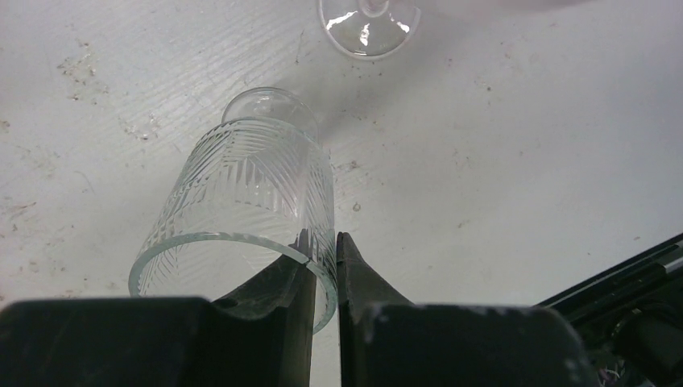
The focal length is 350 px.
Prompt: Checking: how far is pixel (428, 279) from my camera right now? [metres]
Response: ~0.30 metres

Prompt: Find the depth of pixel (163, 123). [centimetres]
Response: ~23 centimetres

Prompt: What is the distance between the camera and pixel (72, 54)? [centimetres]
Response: ~21 centimetres

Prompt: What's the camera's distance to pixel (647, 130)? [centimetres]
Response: ~28 centimetres

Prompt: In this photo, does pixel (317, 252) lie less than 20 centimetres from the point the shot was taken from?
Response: yes

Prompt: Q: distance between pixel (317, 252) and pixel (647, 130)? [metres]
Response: ~0.31 metres

